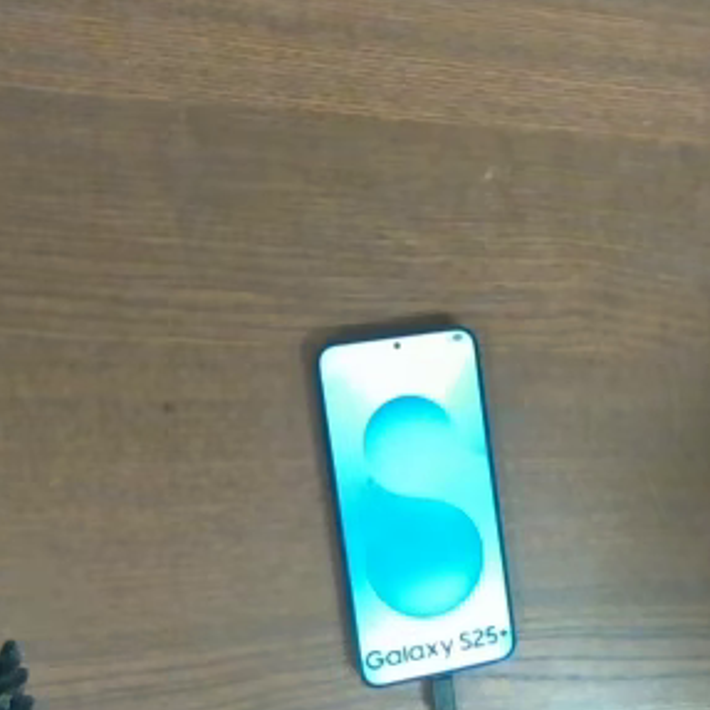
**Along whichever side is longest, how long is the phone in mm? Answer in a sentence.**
The estimated length of the phone is 157 millimetres.

